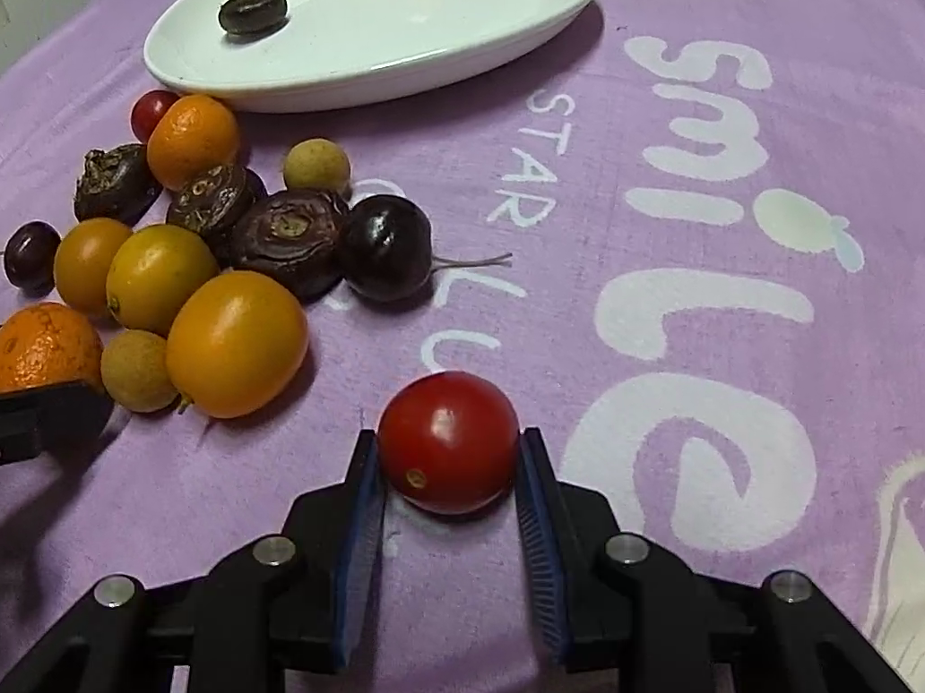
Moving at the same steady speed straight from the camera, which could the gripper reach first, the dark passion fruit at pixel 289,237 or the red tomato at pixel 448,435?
the red tomato
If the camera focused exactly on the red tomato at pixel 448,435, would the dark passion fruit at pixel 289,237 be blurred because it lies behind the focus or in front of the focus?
behind the focus
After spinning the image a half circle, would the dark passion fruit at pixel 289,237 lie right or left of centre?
right
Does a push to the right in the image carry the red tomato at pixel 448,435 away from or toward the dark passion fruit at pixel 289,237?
away from
